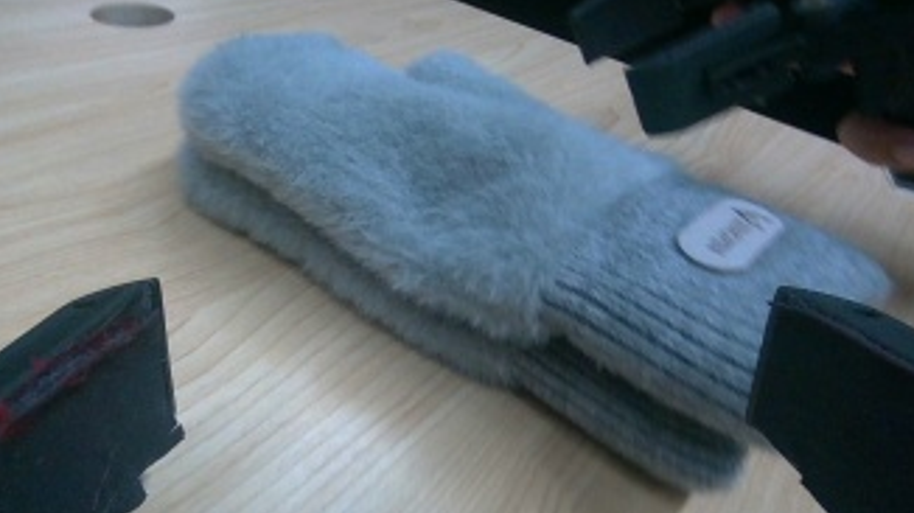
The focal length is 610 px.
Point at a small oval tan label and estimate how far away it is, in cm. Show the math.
Location: (735, 231)
Edge pixels: (706, 211), (753, 259)
Size in the image = √((753 - 706)² + (259 - 211)²) = 67 px
True size ≈ 1.6 cm
Distance from the camera = focal length · true size / size in the image = 610 · 1.6 / 67 = 14.6 cm
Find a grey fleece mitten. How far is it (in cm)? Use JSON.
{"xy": [520, 222], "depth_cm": 15.8}
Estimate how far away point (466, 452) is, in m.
0.17
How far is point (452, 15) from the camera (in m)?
0.48
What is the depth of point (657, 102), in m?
0.17
